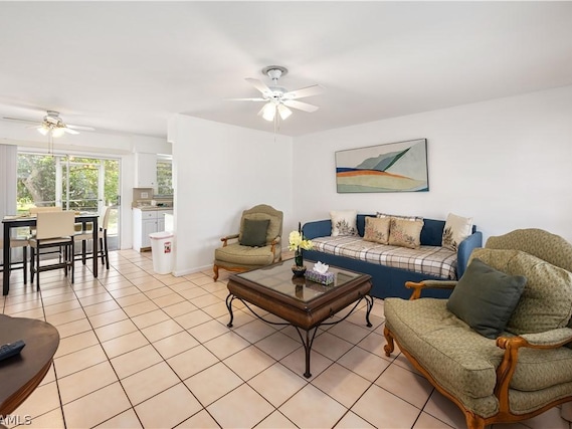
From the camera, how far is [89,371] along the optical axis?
6.53 ft

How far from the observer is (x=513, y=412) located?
143cm

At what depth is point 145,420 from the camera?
1586 millimetres

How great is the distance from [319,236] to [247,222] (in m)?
1.15

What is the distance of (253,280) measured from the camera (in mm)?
2505

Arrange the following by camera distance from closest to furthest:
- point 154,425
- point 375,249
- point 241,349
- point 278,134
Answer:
point 154,425
point 241,349
point 375,249
point 278,134

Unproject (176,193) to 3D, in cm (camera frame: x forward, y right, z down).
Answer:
(402, -161, -31)

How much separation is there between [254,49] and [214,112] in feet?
6.18

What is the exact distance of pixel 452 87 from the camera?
3.01 metres

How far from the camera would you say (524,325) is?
172 cm

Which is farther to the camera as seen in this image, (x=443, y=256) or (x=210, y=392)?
(x=443, y=256)

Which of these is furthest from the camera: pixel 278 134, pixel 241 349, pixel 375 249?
pixel 278 134

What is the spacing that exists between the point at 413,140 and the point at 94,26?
3.83 metres

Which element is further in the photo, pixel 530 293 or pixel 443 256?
pixel 443 256

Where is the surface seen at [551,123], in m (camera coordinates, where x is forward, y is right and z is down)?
(3.07, 2.89, -1.00)

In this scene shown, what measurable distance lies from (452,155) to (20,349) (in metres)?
4.41

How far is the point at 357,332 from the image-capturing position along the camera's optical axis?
2613 mm

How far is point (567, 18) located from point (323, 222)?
3.27 m

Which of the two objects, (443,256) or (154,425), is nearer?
(154,425)

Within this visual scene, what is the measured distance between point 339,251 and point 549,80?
2.84 metres

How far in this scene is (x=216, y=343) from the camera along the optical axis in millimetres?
2379

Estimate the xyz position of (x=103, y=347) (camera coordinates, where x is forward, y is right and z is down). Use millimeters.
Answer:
(2286, -1531, 1109)

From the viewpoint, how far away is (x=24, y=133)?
448cm
